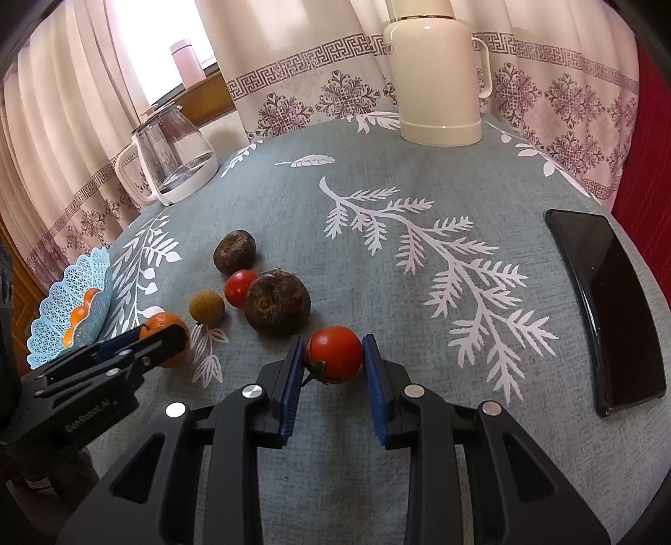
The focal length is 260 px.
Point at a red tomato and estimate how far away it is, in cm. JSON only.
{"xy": [236, 286], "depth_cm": 17.5}
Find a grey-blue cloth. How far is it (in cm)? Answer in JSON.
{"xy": [425, 248], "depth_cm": 17.6}
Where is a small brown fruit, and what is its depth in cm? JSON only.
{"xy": [236, 252], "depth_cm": 20.7}
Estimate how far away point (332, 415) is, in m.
0.117
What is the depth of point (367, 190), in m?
0.244
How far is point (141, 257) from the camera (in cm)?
31.5
